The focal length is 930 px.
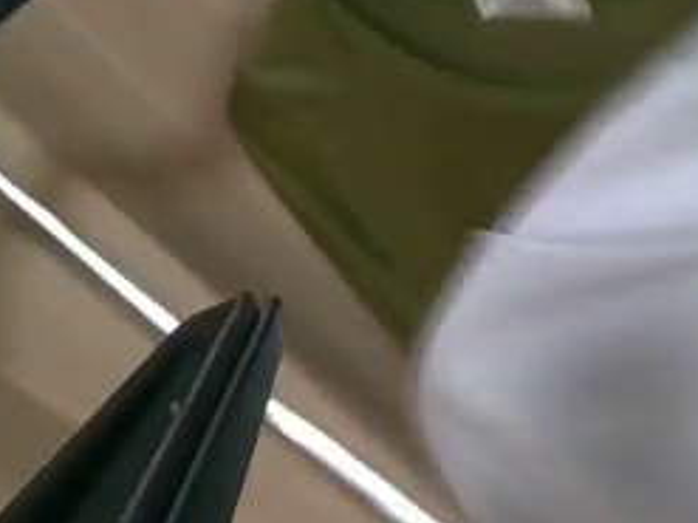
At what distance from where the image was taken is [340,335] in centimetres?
76.1

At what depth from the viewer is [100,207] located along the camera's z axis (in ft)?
2.118

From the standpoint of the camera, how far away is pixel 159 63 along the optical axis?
621 mm

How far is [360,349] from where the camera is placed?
77.4cm

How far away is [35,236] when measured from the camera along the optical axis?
63.8cm

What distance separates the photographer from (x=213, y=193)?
0.677 m

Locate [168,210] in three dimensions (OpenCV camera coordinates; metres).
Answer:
(-0.116, -0.032, 0.665)

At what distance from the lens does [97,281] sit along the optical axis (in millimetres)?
668

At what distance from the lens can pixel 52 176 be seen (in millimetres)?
626

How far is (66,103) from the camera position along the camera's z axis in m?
0.611
